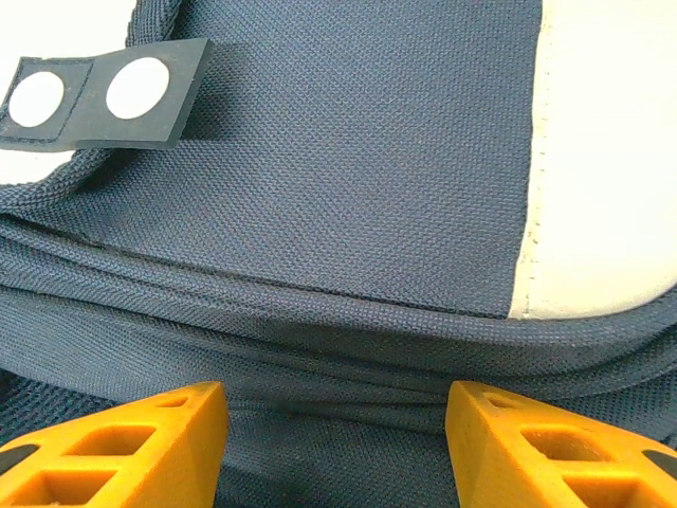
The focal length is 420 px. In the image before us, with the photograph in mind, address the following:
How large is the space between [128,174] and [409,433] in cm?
9.6

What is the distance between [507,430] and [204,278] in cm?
6.8

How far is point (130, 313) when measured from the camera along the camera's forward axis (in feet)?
0.331

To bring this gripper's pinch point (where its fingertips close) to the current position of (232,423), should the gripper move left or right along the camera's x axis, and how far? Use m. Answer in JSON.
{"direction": "left", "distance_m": 0.028}

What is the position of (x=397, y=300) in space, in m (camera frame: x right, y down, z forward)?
(0.013, 0.010, 0.090)

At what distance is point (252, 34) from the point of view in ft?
0.371

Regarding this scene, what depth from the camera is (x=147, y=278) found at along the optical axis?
95 mm

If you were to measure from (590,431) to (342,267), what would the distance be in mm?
55

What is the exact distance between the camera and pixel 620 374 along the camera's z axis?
0.089 m

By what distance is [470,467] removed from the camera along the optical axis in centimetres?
8.1

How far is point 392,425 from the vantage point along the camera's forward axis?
0.101 meters

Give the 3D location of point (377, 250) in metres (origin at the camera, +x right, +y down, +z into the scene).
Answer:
(0.009, 0.000, 0.094)

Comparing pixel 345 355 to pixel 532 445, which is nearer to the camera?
pixel 532 445

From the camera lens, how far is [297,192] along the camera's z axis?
0.099 metres

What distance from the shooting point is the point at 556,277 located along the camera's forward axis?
87 mm

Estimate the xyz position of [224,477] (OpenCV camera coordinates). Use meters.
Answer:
(-0.029, 0.060, 0.109)

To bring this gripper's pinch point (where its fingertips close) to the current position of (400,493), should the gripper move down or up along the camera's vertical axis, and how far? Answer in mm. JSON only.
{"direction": "down", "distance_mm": 25}

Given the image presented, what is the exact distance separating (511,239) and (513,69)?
0.044 meters

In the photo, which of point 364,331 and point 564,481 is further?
point 364,331

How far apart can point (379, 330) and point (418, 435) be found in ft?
0.108

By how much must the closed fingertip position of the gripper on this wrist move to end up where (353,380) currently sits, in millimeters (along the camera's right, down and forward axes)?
(4, -3, 4)

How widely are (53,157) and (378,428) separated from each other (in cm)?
10.4

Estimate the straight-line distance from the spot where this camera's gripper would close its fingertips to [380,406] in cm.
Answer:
1.2

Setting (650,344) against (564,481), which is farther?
(650,344)

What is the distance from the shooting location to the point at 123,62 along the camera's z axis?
0.336 feet
